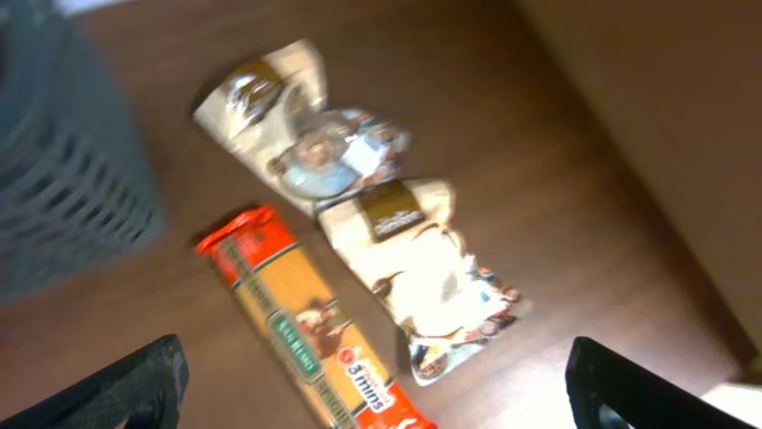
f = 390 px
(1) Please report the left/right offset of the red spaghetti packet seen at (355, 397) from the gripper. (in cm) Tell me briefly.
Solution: I'd say 2.4 cm to the left.
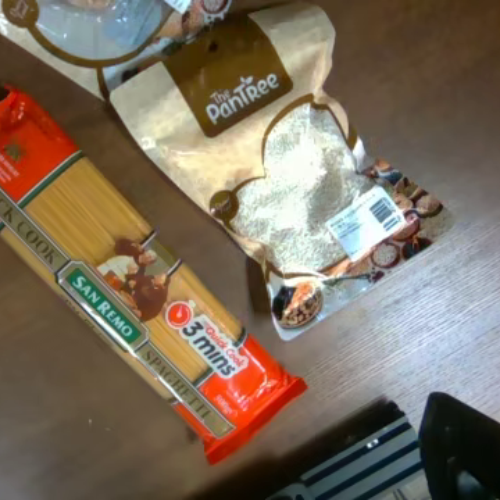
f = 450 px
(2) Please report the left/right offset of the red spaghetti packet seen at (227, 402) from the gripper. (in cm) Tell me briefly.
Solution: I'd say 1.9 cm to the right.
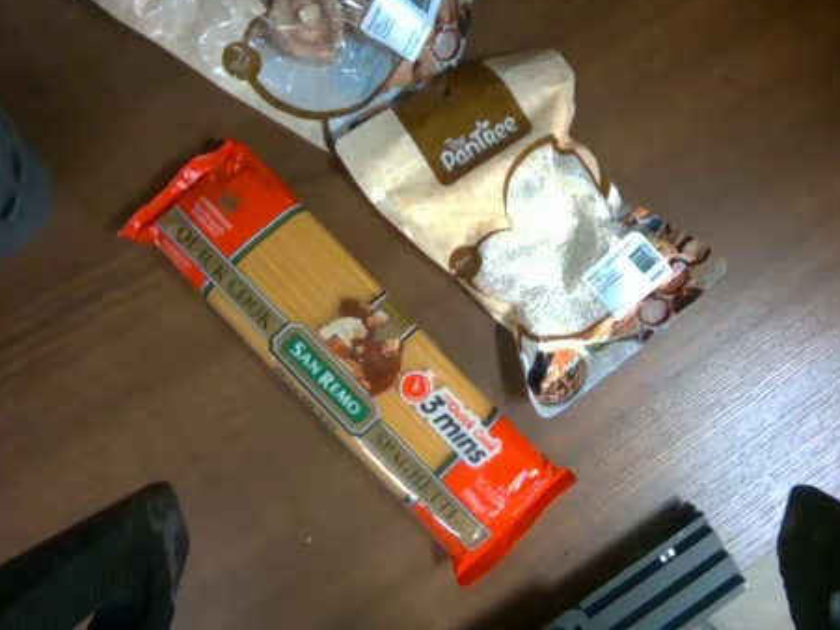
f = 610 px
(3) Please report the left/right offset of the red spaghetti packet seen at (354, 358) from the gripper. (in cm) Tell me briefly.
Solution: I'd say 8.1 cm to the left.
